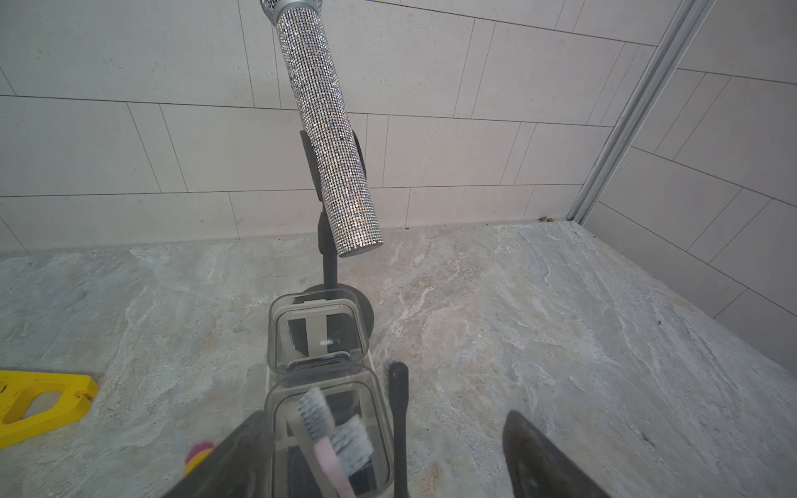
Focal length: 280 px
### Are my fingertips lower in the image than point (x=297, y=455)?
No

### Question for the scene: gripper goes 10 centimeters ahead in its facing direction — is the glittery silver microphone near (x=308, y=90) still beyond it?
Yes

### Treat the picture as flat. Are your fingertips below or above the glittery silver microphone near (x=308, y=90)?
Below

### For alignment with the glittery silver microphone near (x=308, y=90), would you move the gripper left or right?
Left

